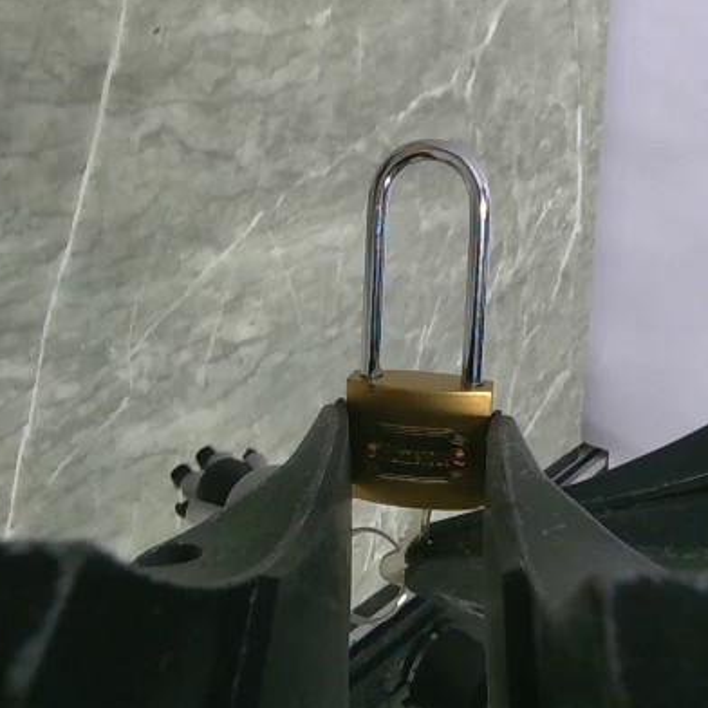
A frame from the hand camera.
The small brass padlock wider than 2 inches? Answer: No
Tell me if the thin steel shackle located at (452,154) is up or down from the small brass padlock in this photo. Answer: Up
